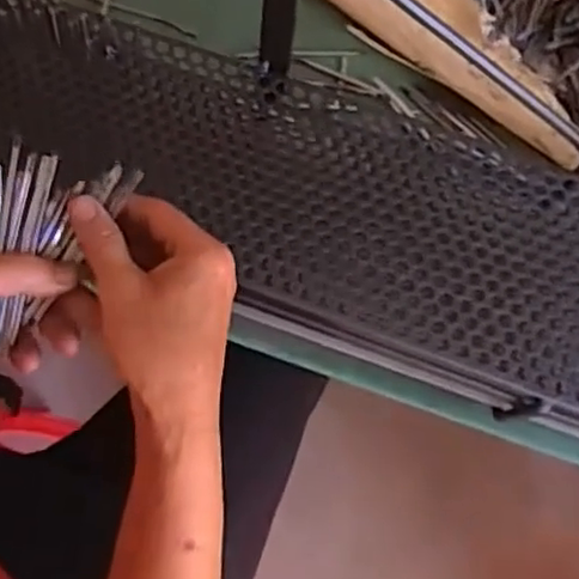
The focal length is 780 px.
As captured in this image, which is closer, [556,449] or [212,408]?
[212,408]

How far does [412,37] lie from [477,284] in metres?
0.217

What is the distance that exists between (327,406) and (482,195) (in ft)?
2.519

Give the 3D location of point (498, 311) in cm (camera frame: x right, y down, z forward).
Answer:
(12.1, 1.2, 46.9)

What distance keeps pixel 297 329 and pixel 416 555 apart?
2.266ft

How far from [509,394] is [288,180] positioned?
0.608 feet

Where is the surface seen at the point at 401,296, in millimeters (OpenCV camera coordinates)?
(65, 3, 463)

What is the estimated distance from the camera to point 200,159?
486 millimetres

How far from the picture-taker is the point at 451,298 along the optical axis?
46.6 centimetres

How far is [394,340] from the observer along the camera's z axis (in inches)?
18.15

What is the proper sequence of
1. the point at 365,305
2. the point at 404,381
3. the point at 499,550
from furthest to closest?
the point at 499,550 > the point at 404,381 > the point at 365,305

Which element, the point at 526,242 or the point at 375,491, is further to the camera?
the point at 375,491

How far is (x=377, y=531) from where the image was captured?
3.679ft

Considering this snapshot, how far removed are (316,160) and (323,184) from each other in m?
0.017

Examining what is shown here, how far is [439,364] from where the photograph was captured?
0.472 m

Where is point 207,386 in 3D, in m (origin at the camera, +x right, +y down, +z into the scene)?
(-0.038, 0.045, 0.364)

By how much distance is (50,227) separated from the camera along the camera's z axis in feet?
1.331

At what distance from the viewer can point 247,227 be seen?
47.4 centimetres

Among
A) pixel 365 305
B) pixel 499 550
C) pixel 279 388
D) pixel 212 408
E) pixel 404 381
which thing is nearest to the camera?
pixel 212 408

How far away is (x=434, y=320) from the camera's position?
0.460 metres

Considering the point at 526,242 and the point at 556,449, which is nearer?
the point at 526,242

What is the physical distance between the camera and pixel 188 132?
0.489 meters

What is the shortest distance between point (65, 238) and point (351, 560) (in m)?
0.827
